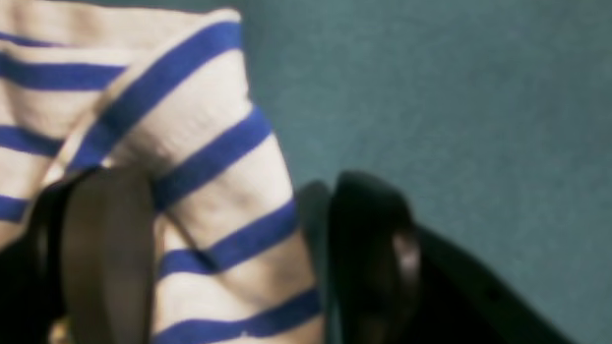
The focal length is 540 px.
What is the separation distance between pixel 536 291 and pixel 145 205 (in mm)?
85

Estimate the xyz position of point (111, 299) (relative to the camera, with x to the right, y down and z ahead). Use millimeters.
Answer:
(-30, 20, 79)

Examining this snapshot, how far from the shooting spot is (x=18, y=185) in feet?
0.337

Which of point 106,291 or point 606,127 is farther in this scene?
point 606,127

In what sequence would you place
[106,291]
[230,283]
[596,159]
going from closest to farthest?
[106,291] < [230,283] < [596,159]

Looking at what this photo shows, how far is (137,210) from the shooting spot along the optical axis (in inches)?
3.56

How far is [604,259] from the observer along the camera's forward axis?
0.121m

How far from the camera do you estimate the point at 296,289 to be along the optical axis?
0.099m

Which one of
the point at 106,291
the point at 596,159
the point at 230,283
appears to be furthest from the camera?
the point at 596,159

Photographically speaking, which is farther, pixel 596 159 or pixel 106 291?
pixel 596 159

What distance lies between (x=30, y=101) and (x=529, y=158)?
10.5 centimetres

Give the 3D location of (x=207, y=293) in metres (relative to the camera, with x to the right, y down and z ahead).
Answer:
(-0.019, 0.023, 0.097)

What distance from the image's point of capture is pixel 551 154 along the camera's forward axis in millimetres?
122

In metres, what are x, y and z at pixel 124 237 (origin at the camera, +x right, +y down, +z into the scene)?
(-0.030, 0.011, 0.084)

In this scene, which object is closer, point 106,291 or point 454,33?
point 106,291

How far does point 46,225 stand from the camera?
0.265 ft

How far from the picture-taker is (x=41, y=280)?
0.257 feet

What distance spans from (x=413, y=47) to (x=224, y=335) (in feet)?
0.235

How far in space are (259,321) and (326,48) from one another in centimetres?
6.0

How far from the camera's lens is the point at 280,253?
3.87 inches

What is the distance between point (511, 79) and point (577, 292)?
0.047 m

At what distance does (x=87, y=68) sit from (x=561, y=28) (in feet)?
0.322

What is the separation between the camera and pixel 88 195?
80 millimetres
